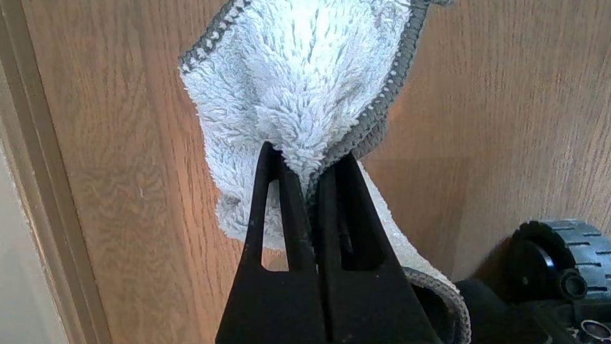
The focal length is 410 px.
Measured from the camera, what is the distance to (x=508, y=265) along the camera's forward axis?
0.570m

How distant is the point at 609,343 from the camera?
375 millimetres

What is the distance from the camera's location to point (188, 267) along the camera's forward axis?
56.5 centimetres

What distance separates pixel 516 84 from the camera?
19.42 inches

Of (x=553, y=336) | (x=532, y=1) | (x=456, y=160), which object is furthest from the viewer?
(x=456, y=160)

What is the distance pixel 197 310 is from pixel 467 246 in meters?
0.396

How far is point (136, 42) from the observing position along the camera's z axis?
0.431 meters

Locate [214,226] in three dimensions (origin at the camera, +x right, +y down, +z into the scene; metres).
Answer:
(-0.122, 0.072, 0.539)

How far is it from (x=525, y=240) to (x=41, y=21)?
617 mm

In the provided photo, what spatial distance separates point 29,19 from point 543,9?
54.7 cm

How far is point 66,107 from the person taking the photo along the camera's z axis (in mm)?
448

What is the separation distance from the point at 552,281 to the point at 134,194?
502mm

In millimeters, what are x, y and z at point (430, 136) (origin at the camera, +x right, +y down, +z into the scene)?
(150, -43, 513)

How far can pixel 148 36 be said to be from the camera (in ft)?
1.409

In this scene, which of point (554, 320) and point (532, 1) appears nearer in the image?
point (554, 320)

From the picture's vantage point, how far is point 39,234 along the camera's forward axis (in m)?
0.435

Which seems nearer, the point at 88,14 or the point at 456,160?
the point at 88,14
